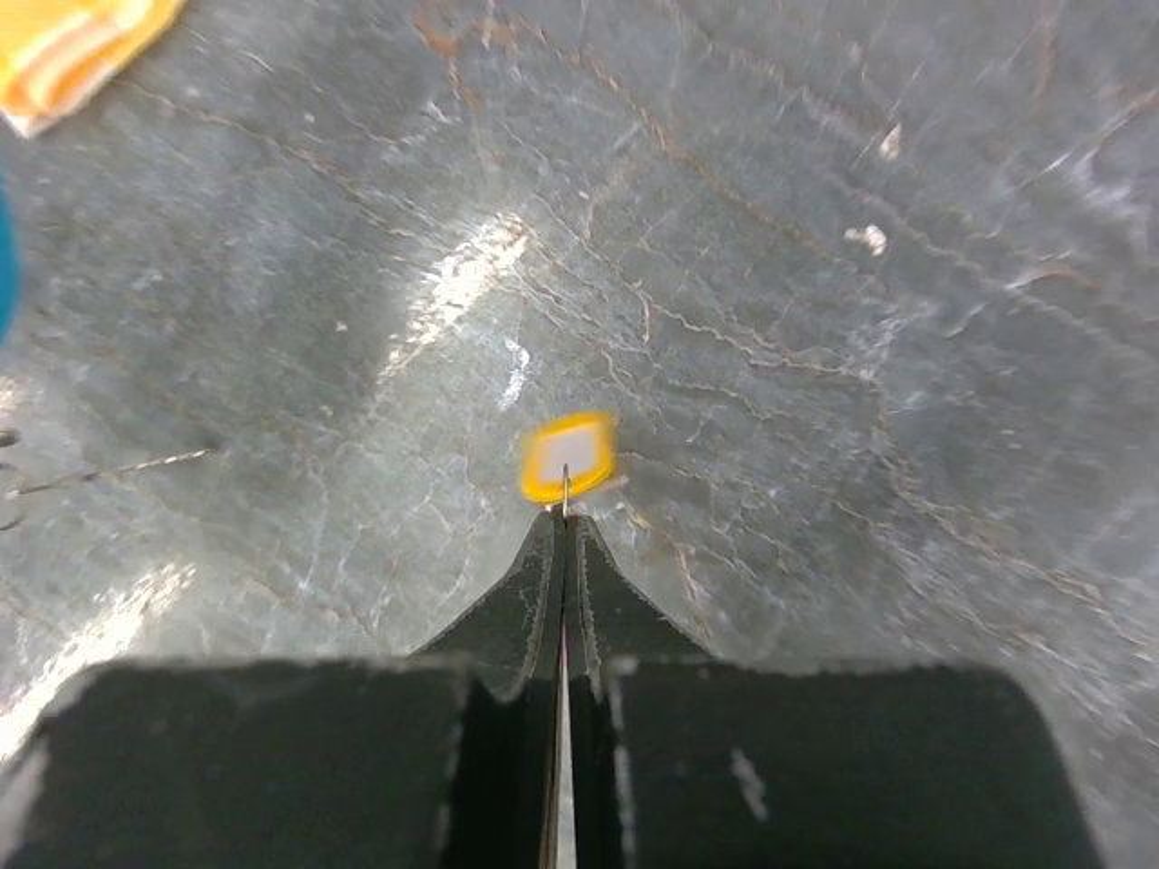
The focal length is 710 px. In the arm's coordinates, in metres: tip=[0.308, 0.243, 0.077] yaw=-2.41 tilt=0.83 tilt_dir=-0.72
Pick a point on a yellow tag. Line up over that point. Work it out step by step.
Yellow tag: at (576, 442)
Where the gripper would land: (594, 497)
Offset right in the picture ≈ -0.005 m
Offset up in the picture ≈ 0.017 m
Picture right, in the arm's axes = (cos(yaw), sin(yaw)) = (cos(-2.41), sin(-2.41)) = (-0.744, -0.668)
Picture up, in the arm's axes = (-sin(yaw), cos(yaw)) = (0.668, -0.744)
Move = offset right · picture right + offset up · picture up = -0.005 · (-0.744, -0.668) + 0.017 · (0.668, -0.744) = (0.015, -0.009) m
New position = tip + move = (0.308, 0.243) + (0.015, -0.009) = (0.323, 0.234) m
Distance to move = √(0.015² + (-0.009)²) = 0.017 m
Lined up before the move (within 0.02 m)? 0.017 < 0.02, so yes
